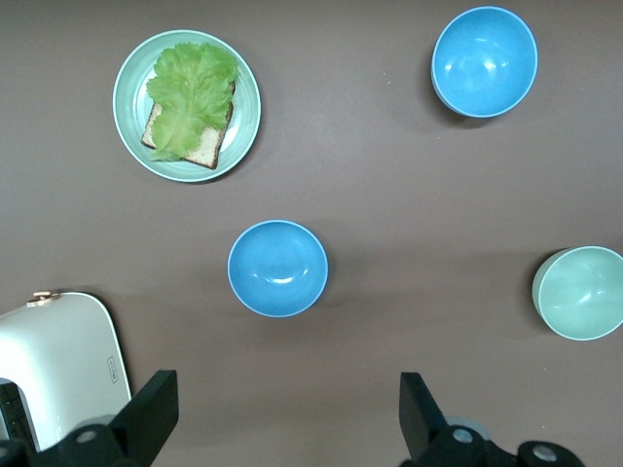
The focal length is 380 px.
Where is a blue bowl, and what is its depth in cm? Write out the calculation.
Location: (485, 57)
Edge pixels: (432, 62), (536, 62)
Span in the image = 536 - 432 = 104 px
Real span: about 12.9 cm
Depth = focal length * real span / span in the image = 380 * 12.9 / 104 = 47.1 cm
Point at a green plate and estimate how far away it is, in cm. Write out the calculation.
Location: (132, 102)
Edge pixels: (186, 30), (186, 181)
Span in the image = 181 - 30 = 151 px
Real span: about 20.1 cm
Depth = focal length * real span / span in the image = 380 * 20.1 / 151 = 50.6 cm
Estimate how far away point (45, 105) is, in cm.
53.0
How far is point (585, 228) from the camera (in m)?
0.556
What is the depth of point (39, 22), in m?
0.516
